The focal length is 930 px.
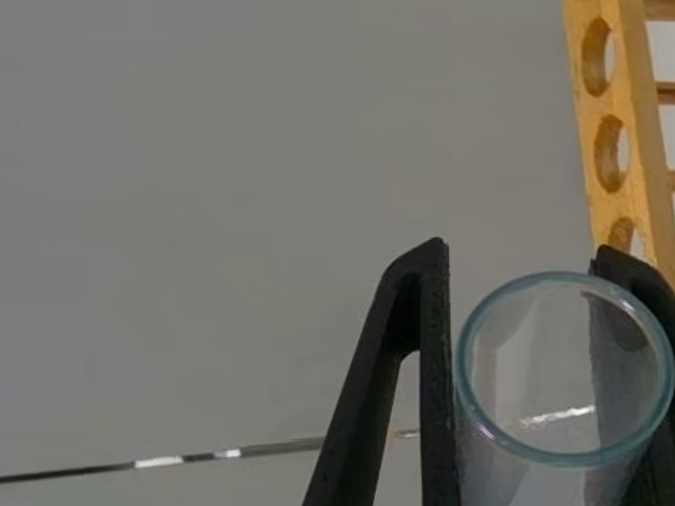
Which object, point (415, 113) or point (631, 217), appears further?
point (415, 113)

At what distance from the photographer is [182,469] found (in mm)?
424

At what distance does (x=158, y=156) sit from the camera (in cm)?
44.6

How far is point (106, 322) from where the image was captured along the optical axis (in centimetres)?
43.0

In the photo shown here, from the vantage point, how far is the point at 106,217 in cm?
43.8

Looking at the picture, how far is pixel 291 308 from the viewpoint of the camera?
0.442 m

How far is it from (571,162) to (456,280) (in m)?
0.090

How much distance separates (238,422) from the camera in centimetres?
43.0

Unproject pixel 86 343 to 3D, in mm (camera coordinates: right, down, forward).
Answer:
(-111, 41, 428)

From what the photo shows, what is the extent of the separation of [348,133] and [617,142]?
0.692ft

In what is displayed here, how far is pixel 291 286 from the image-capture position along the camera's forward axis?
0.444 metres

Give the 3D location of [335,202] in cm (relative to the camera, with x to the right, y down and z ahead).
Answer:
(0.1, -2.4, 45.4)

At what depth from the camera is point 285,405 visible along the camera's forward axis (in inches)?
17.10

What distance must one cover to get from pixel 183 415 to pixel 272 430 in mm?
41

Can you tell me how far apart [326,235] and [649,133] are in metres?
0.226

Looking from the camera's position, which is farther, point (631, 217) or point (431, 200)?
point (431, 200)

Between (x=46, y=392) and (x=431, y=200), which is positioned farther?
(x=431, y=200)

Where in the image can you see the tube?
[536,486]
